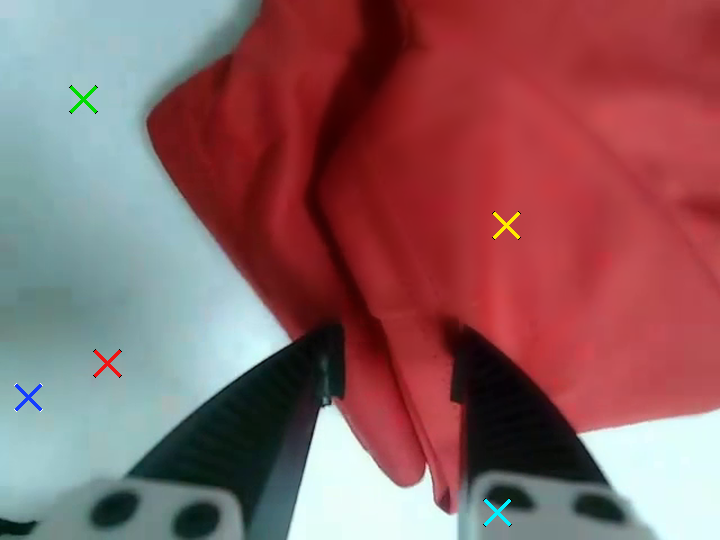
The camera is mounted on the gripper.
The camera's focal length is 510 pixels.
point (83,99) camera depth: 12.7 centimetres.
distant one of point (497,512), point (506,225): Point (506,225).
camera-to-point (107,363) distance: 14.8 centimetres.
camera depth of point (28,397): 14.8 centimetres.
